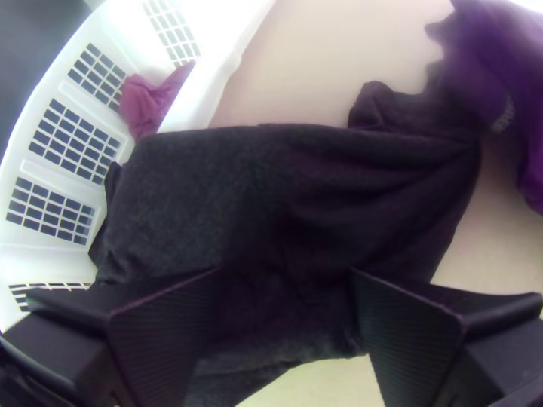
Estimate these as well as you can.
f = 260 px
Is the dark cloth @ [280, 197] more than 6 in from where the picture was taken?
no
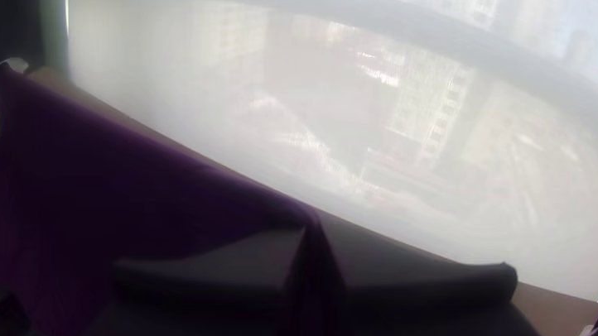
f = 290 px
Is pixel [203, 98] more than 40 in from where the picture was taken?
no
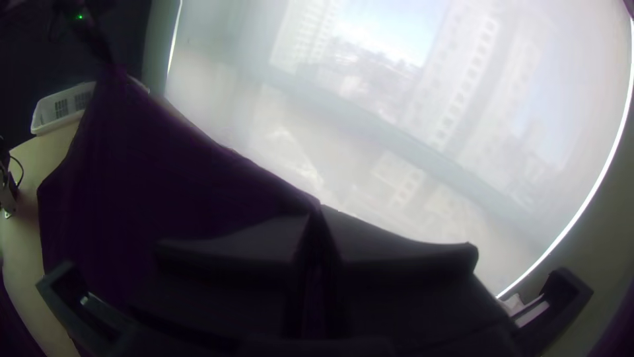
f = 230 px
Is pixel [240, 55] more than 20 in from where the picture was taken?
yes
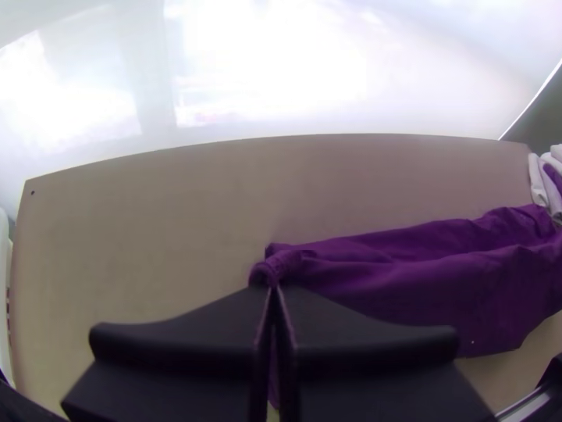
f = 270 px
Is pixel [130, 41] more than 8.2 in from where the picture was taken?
yes
